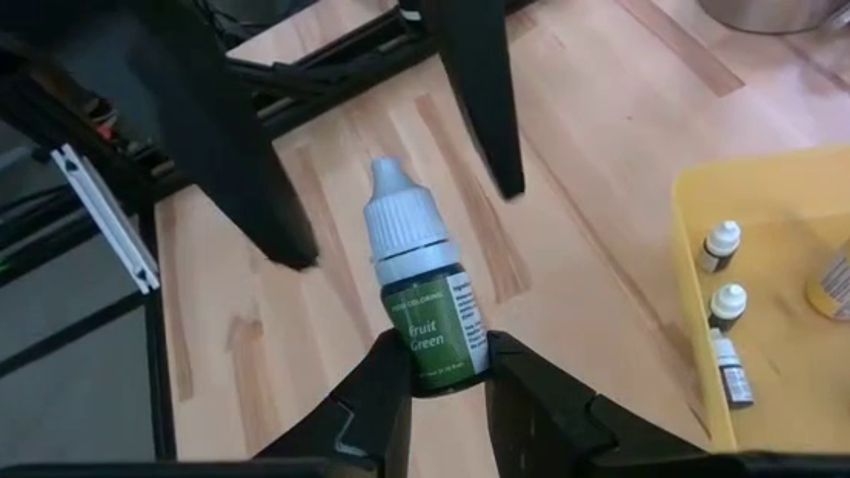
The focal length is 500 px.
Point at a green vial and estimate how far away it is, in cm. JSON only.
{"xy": [428, 291], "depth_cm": 9.3}
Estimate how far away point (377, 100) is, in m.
0.510
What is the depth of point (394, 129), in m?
0.486
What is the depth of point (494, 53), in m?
0.085
